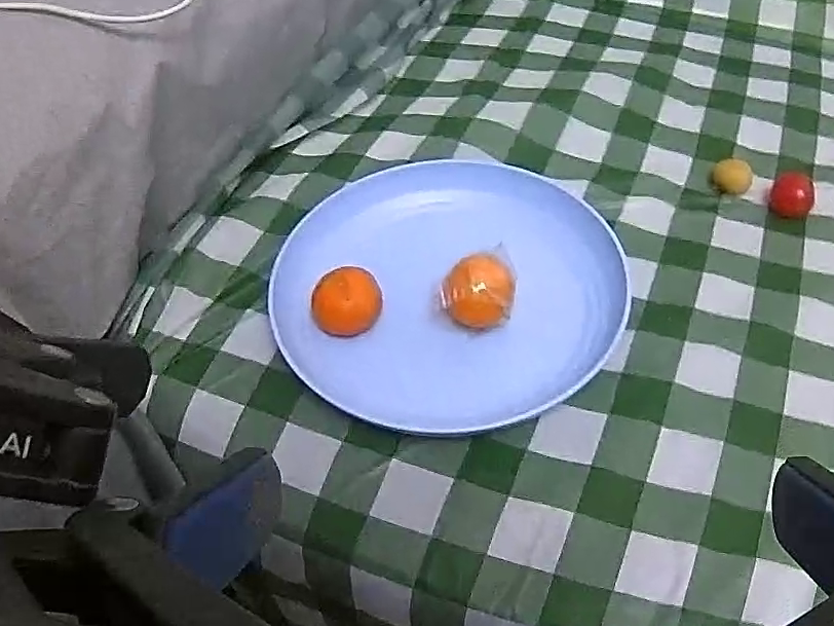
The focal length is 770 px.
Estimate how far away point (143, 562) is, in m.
0.07
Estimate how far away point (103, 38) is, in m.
0.38
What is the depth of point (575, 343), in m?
0.41
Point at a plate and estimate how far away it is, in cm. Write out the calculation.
Pixel: (535, 390)
Edges: (267, 302), (630, 295)
Size in pixels = √((630 − 267)² + (302 − 295)²) = 363 px
True size ≈ 19.8 cm
Depth = focal length × true size / size in pixels = 770 × 19.8 / 363 = 42.0 cm
